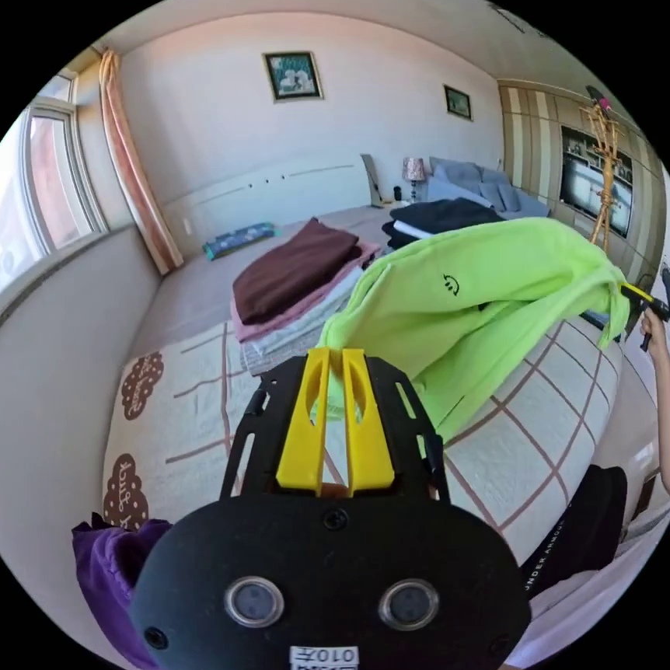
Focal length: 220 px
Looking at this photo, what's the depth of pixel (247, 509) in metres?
0.043 m
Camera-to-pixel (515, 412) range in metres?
0.424 m
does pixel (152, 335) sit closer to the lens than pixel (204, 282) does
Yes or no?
Yes
